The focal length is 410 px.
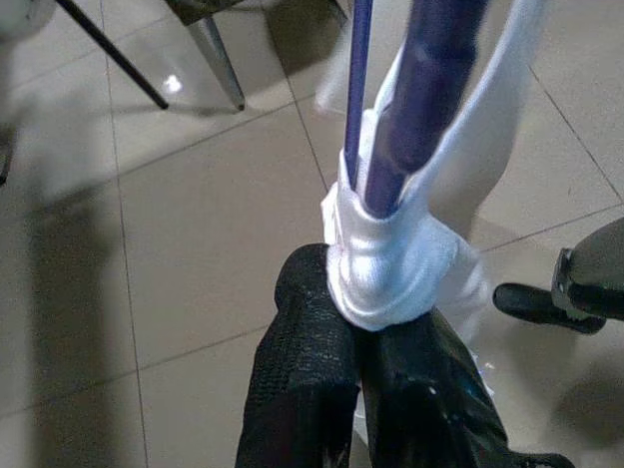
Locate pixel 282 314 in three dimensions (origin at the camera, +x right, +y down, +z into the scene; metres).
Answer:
(-0.005, 0.014, 0.068)

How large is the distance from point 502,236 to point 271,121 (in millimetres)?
631

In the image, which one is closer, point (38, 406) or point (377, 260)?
point (377, 260)

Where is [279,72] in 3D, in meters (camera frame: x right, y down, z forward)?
(-0.092, -0.448, 1.118)

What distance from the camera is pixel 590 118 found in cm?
88.1

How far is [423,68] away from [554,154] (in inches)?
37.88

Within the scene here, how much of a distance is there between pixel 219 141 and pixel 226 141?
0.02 metres

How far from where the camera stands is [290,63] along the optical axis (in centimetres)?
112.0

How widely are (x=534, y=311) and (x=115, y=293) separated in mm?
933

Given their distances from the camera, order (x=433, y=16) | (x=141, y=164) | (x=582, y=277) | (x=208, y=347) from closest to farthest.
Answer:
(x=433, y=16) → (x=582, y=277) → (x=208, y=347) → (x=141, y=164)

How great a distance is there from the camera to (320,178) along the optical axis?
3.177ft

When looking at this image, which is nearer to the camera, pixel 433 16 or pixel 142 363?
pixel 433 16

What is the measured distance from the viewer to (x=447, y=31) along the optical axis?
0.200 ft

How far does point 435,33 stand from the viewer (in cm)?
6.2

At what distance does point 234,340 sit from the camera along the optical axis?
89.6cm

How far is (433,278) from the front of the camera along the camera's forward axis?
6.7 cm

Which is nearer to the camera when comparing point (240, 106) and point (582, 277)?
point (582, 277)

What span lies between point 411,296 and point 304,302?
0.057 ft

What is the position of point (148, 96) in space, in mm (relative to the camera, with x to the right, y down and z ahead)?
(-450, -378, 1105)

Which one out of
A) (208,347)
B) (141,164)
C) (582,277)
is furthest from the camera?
(141,164)

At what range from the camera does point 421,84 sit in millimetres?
67

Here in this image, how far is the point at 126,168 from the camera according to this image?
43.93 inches

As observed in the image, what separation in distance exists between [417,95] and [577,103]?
41.25 inches
